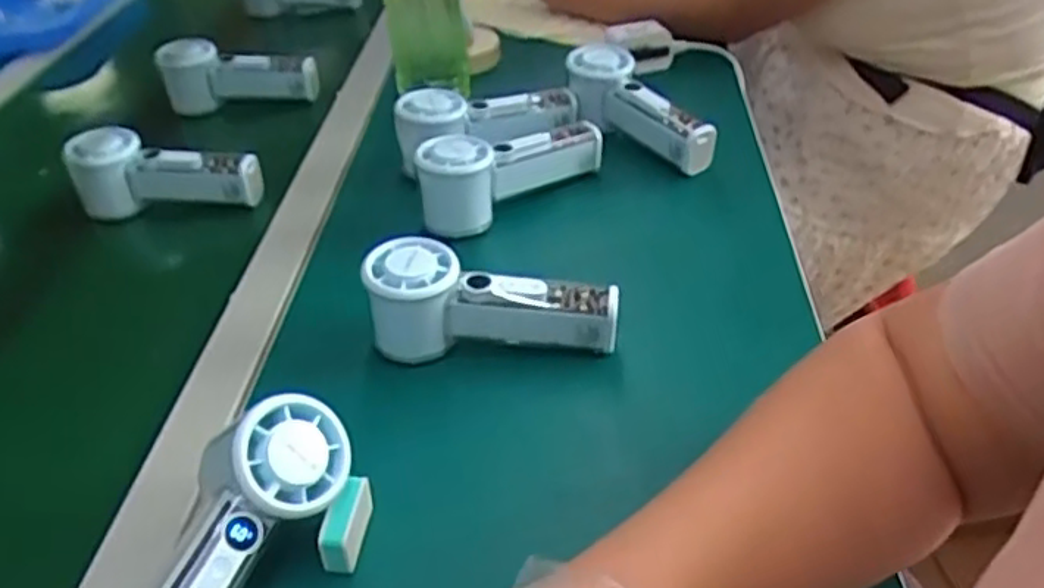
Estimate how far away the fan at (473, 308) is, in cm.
52.3
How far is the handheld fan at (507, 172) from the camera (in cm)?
64.8
